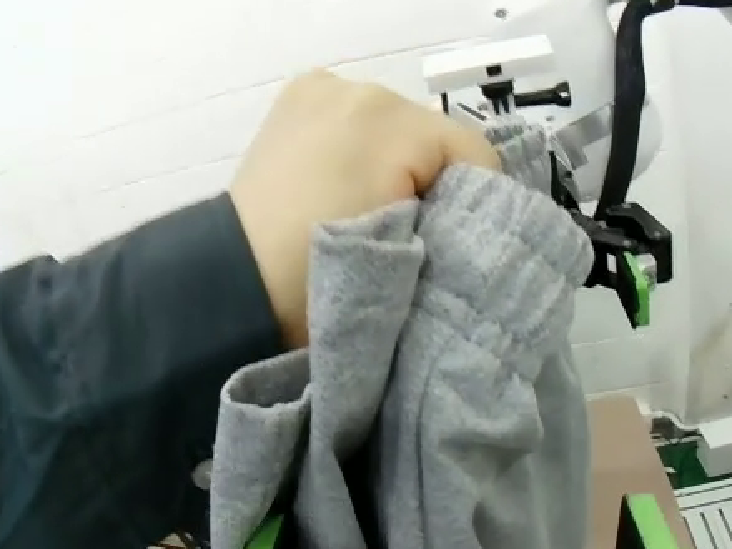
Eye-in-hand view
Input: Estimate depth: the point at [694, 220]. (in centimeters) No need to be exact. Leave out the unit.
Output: 156
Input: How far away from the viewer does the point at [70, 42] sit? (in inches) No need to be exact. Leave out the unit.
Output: 65
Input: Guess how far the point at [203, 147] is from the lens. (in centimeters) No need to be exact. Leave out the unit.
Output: 170
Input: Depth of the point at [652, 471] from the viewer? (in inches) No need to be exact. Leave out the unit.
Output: 26
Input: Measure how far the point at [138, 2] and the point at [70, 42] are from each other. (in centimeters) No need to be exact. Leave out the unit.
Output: 27
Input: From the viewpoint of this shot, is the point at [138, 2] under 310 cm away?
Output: yep
